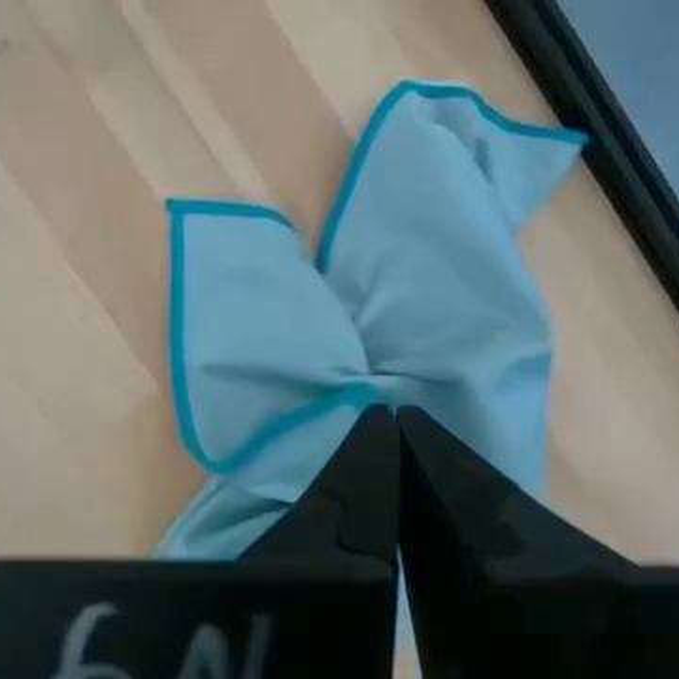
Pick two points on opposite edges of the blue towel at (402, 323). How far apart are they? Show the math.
True span ≈ 17.0 cm
Opposite edges: (172, 315), (549, 329)
Span in pixels = √((549 - 172)² + (329 - 315)²) = 377 px
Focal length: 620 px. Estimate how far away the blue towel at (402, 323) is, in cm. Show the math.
Depth = focal length × true span / span in pixels = 620 × 17.0 / 377 = 28.0 cm
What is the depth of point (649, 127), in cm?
123.8
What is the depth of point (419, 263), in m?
0.28
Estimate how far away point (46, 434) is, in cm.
27.5
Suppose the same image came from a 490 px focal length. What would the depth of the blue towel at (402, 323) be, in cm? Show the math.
Depth = focal length × true span / span in pixels = 490 × 17.0 / 377 = 22.1 cm
